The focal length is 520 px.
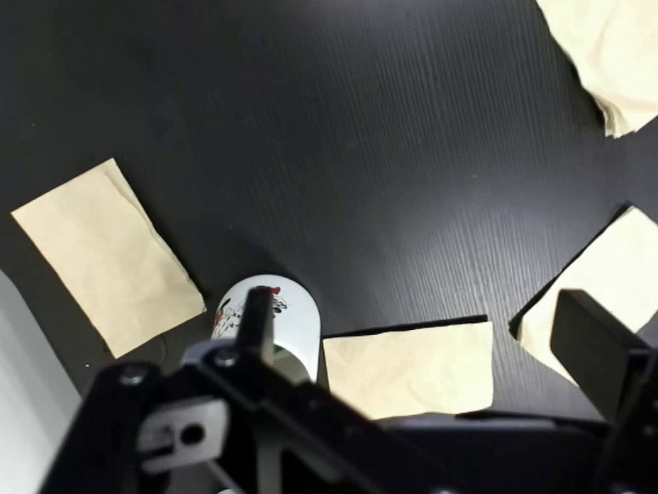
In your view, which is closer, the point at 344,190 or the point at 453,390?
the point at 344,190

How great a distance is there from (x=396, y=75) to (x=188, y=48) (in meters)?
0.17

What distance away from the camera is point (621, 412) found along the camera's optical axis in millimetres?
92

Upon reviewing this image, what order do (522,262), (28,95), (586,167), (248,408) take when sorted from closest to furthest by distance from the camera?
(248,408)
(28,95)
(586,167)
(522,262)

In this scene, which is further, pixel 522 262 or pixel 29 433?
pixel 29 433

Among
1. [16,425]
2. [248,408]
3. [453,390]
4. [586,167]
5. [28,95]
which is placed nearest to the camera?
[248,408]

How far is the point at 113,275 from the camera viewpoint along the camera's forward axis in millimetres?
478

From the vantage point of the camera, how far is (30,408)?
0.64 metres

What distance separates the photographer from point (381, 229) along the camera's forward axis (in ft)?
1.58

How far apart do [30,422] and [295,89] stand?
527 millimetres

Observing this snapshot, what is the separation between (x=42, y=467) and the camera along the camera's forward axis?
2.063 feet

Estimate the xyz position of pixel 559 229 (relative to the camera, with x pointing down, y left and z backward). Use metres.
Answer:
(-0.016, -0.213, -0.489)

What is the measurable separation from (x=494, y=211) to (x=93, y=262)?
37.0 cm

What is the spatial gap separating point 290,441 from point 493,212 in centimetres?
42.6

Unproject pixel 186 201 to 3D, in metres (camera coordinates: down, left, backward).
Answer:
(-0.040, 0.128, -0.461)

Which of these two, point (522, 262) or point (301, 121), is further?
point (522, 262)

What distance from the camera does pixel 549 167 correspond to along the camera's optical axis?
466mm

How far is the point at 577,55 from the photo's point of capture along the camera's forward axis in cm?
42.8

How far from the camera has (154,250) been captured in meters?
0.47

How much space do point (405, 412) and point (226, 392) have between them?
0.49 meters

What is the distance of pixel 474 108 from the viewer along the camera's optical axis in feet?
1.45

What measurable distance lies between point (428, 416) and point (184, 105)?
40.1 cm

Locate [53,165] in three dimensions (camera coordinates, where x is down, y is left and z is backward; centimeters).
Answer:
(-7.1, 23.9, -44.5)
